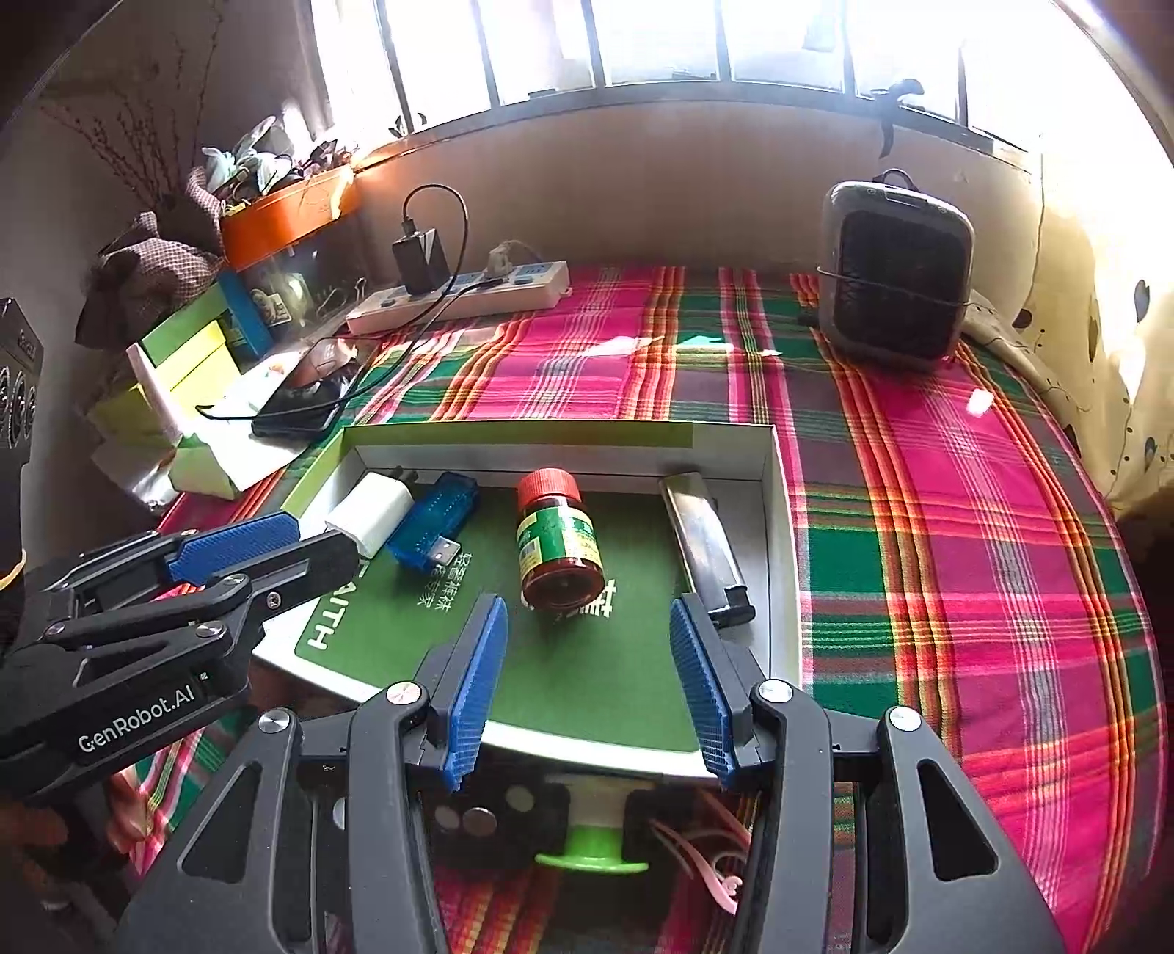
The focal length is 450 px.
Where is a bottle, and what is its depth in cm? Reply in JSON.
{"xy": [560, 544], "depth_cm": 16.5}
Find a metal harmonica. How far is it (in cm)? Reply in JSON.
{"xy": [701, 540], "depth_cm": 18.2}
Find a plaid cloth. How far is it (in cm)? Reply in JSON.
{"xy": [954, 514], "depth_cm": 17.9}
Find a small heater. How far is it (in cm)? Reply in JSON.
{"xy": [899, 276], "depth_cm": 22.5}
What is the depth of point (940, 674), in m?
0.129
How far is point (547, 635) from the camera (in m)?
0.174
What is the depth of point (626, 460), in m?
0.219
